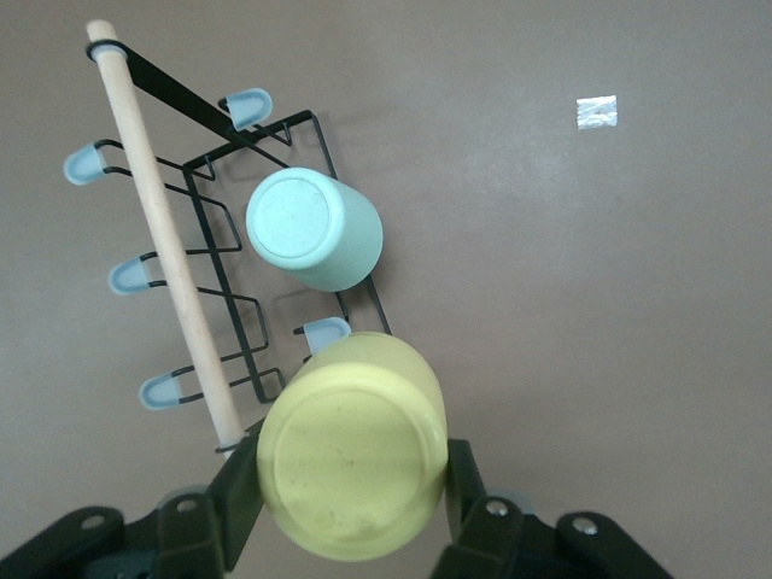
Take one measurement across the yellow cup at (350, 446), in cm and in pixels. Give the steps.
Actual size ≈ 5.6 cm
Endpoints: (257, 446), (446, 446)
Apparent size = 446 − 257 = 189 px
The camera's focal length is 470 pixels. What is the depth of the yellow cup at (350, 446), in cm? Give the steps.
Depth = focal length × actual size / apparent size = 470 × 5.6 / 189 = 13.9 cm
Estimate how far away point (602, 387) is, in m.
0.372
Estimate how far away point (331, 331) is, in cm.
26.9
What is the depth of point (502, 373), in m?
0.386
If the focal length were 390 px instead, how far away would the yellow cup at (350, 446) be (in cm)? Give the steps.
Depth = focal length × actual size / apparent size = 390 × 5.6 / 189 = 11.6 cm
